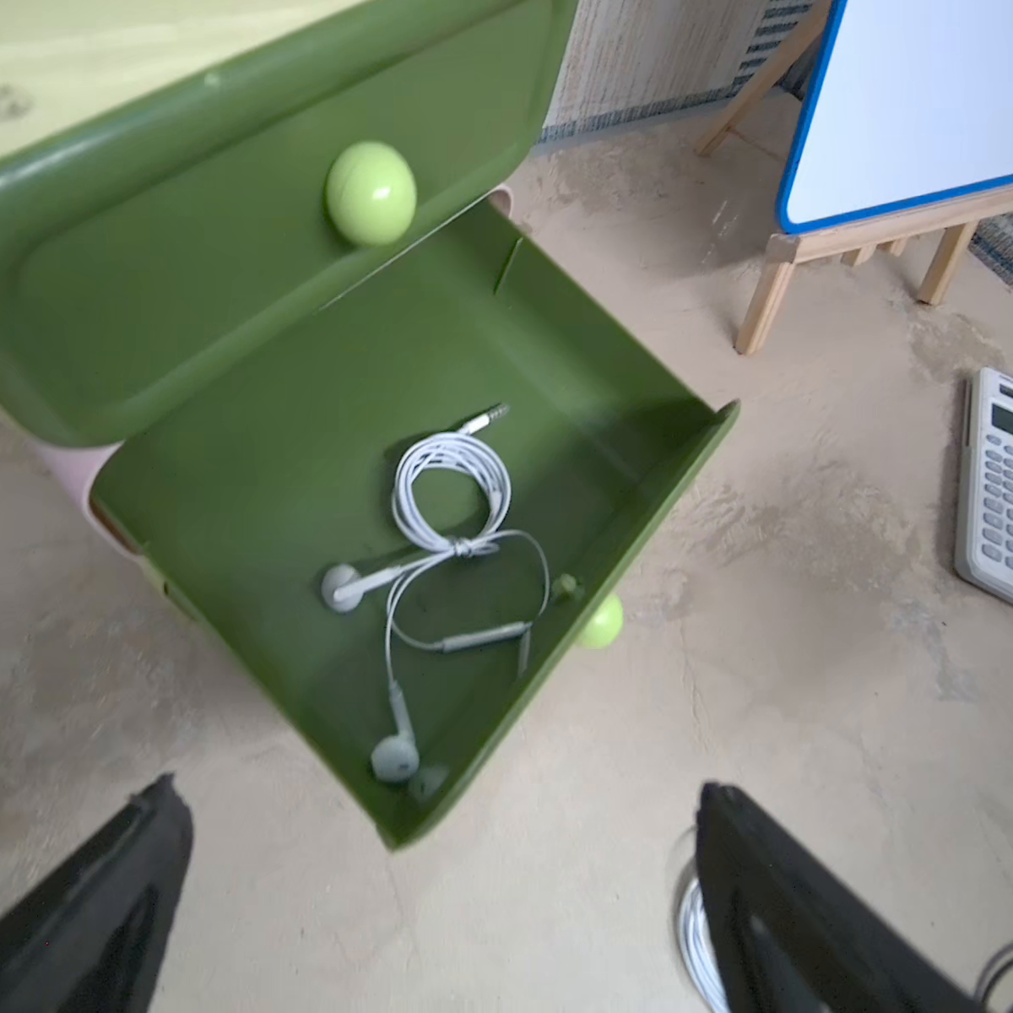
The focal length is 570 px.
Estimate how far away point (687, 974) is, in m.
0.241
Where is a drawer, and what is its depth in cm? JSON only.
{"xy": [116, 262], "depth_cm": 11.2}
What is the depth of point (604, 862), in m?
0.256
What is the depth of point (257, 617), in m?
0.203
